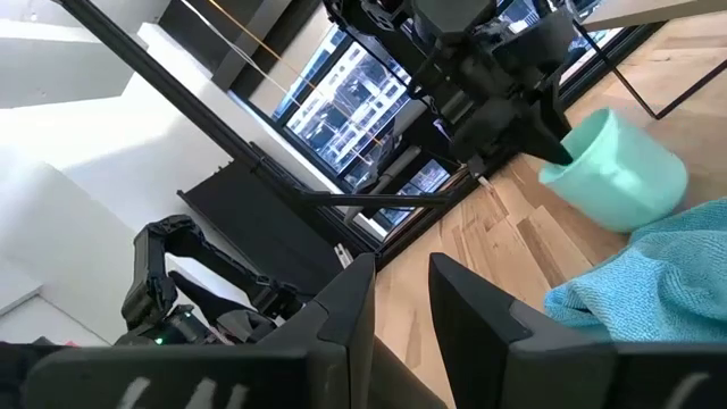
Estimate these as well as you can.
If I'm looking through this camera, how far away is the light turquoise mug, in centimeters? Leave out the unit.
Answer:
31
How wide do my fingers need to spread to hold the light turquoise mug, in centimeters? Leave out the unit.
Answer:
11
